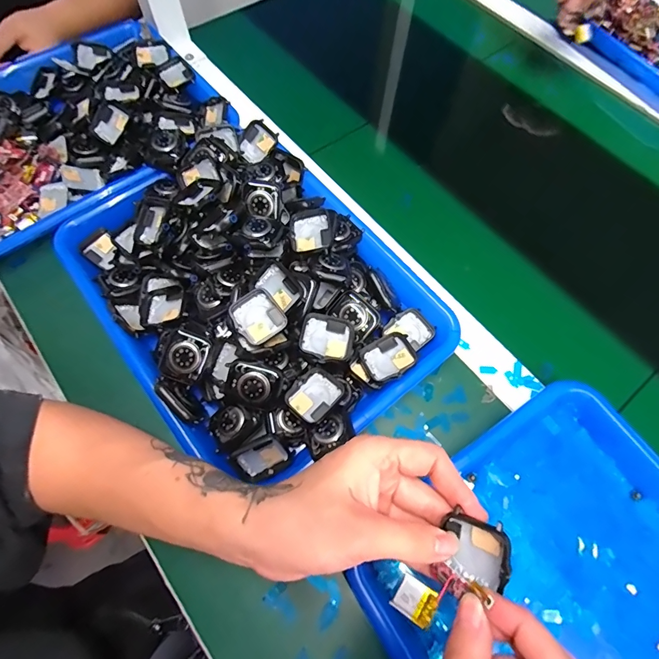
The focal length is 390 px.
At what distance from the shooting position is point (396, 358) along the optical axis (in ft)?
1.109

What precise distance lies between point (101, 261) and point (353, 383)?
27.6 cm

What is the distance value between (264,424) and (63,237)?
10.49 inches

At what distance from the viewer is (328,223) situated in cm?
35.4

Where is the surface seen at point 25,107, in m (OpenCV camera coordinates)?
(-0.356, -0.259, 0.459)

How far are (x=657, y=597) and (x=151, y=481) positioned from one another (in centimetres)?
37.0

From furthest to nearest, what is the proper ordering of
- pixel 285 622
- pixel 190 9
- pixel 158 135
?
1. pixel 190 9
2. pixel 158 135
3. pixel 285 622

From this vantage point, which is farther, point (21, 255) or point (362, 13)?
point (362, 13)

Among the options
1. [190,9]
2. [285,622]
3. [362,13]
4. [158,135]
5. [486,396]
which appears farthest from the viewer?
[190,9]

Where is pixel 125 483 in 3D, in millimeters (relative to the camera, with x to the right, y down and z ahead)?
(-127, 96, 245)

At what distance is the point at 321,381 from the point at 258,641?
0.192m

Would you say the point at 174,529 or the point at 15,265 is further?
the point at 15,265

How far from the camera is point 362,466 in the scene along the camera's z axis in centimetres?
22.6

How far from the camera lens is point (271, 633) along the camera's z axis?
0.285 metres

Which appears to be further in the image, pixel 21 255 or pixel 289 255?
pixel 21 255

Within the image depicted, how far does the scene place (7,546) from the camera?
0.827 ft

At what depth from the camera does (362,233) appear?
0.376 metres

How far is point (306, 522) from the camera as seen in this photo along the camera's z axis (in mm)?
206

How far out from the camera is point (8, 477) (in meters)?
0.261

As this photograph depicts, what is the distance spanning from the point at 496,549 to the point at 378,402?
0.134 m

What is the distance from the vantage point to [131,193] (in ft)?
1.312

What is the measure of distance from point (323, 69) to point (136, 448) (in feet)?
2.355

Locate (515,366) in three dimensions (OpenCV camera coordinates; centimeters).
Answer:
(17.2, 3.4, 36.5)
